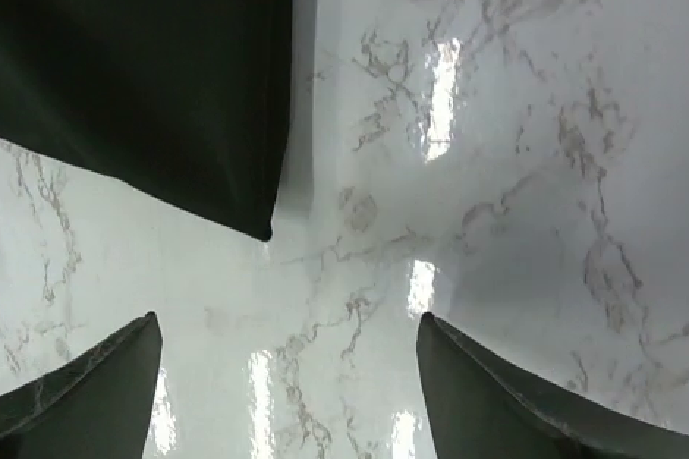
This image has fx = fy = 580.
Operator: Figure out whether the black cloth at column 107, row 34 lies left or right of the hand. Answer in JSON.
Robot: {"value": "left"}
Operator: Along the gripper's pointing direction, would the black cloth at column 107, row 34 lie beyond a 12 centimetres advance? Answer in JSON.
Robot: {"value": false}
